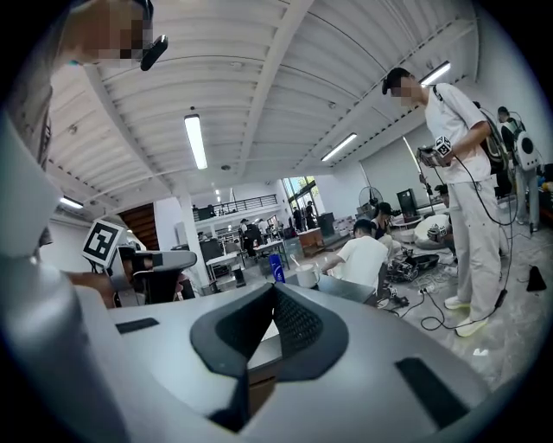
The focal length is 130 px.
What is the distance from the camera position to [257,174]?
3.608 m

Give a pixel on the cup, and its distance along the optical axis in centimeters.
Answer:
(305, 275), 55.5 centimeters

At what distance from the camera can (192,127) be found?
126.2 cm

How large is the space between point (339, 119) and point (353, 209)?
3.128 metres

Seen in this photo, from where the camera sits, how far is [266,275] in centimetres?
306.7

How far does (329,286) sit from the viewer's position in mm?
496

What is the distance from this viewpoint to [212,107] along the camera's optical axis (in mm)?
1360

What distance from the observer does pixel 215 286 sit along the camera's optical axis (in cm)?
263.3

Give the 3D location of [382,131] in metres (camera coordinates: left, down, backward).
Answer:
(-3.054, -2.555, -2.755)

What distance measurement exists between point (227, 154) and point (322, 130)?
2155 millimetres

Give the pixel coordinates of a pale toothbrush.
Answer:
[293,257]

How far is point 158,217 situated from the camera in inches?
107.33

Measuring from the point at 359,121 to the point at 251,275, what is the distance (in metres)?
4.626

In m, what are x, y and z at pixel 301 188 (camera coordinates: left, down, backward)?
(-0.919, -1.176, -4.726)

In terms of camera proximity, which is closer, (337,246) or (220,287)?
(220,287)

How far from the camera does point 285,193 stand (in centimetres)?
483.0

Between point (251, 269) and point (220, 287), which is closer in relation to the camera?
point (220, 287)

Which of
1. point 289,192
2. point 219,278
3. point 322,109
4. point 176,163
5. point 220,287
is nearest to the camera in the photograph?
point 322,109

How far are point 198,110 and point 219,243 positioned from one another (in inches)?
123.99
